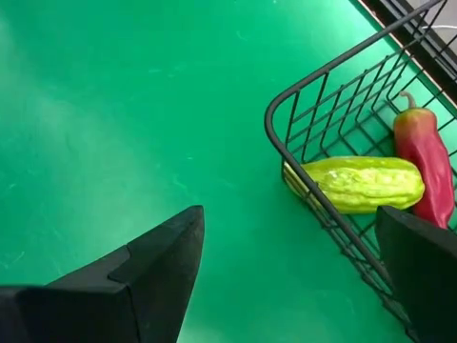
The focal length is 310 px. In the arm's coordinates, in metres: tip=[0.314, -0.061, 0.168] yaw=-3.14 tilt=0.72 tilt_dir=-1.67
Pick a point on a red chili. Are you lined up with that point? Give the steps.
Red chili: pixel (423, 156)
Where the gripper would land if lowered straight down: (263, 261)
Error right in the picture ≈ 0.143 m
Error up in the picture ≈ 0.092 m
Picture right, in the arm's axes = (cos(yaw), sin(yaw)) = (cos(-3.14), sin(-3.14)) = (-1.000, -0.002)
Picture up, in the arm's axes = (-sin(yaw), cos(yaw)) = (0.002, -1.000)
Move = error right × picture right + error up × picture up = 0.143 × (-1.000, -0.002) + 0.092 × (0.002, -1.000) = (-0.143, -0.092) m
Goal = tip + move = (0.314, -0.061) + (-0.143, -0.092) = (0.171, -0.153) m
Distance to move = √((-0.143)² + (-0.092)²) = 0.170 m
Lined up (within 0.02 m)? 0.170 ≥ 0.02, so no
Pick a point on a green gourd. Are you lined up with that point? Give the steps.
Green gourd: pixel (366, 183)
Where the gripper would land if lowered straight down: (263, 261)
Error right in the picture ≈ 0.079 m
Error up in the picture ≈ 0.059 m
Picture right, in the arm's axes = (cos(yaw), sin(yaw)) = (cos(-3.14), sin(-3.14)) = (-1.000, -0.002)
Picture up, in the arm's axes = (-sin(yaw), cos(yaw)) = (0.002, -1.000)
Move = error right × picture right + error up × picture up = 0.079 × (-1.000, -0.002) + 0.059 × (0.002, -1.000) = (-0.079, -0.059) m
Goal = tip + move = (0.314, -0.061) + (-0.079, -0.059) = (0.235, -0.120) m
Distance to move = √((-0.079)² + (-0.059)²) = 0.099 m
Lined up (within 0.02 m)? 0.099 ≥ 0.02, so no
